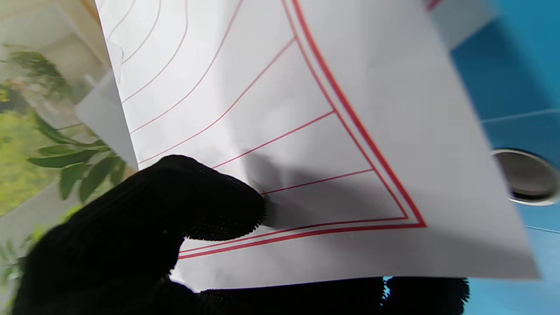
Q1. What's the camera's distance to the spot at (15, 103)?
a) 395 mm
b) 1911 mm
c) 4203 mm
d) 869 mm
A1. a)

Q2. How much distance separates the camera from the spot at (50, 195)?
a) 199 mm
b) 414 mm
c) 46 mm
d) 95 mm
A2. b)

Q3. Estimate the camera's range to the spot at (33, 81).
a) 287 mm
b) 408 mm
A3. b)

Q4. What is the depth value of the spot at (90, 110)?
a) 445 mm
b) 73 mm
c) 244 mm
d) 133 mm
A4. a)

Q5. Need to know the nearer one: the spot at (503, 142) or the spot at (13, 238).
a) the spot at (13, 238)
b) the spot at (503, 142)
A5. b)

Q6. The spot at (498, 26) — depth?
a) 36 mm
b) 18 mm
c) 70 mm
d) 9 mm
A6. c)

